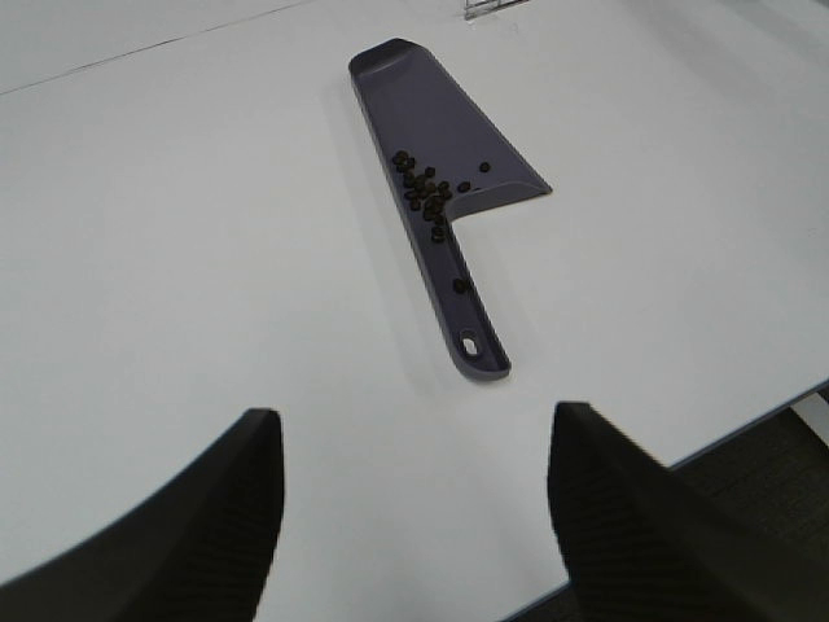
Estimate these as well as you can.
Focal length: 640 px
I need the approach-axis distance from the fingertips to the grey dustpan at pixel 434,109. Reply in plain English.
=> 17.3 inches along the approach axis.
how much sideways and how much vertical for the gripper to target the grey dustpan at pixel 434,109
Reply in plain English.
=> Slide 1.0 inches right and 0.7 inches up.
